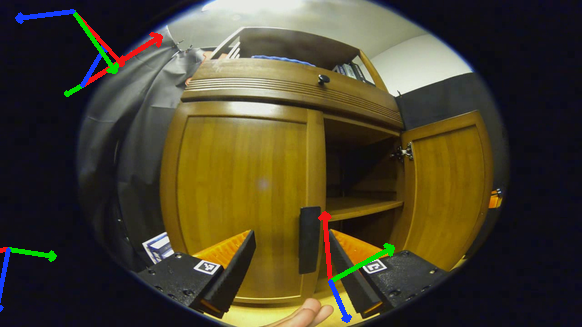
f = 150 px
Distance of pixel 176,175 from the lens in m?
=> It's about 0.167 m away.
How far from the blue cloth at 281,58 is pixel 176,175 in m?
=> Best guess: 0.376 m.
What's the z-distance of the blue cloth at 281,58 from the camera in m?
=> Looks like 0.275 m.
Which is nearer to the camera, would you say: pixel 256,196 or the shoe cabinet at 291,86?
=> Pixel 256,196, it seems.
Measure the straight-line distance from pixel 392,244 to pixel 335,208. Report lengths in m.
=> approx 0.266 m
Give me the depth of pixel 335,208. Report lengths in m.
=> Somewhere near 0.327 m.
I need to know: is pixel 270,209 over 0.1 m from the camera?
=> Yes
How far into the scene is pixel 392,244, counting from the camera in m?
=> Maybe 0.303 m.
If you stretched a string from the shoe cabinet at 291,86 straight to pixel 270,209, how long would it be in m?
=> Around 0.247 m.
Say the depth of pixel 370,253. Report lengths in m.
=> It's roughly 0.085 m from the lens.
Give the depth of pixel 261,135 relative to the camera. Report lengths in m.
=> Around 0.214 m.
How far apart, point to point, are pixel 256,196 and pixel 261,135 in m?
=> roughly 0.104 m
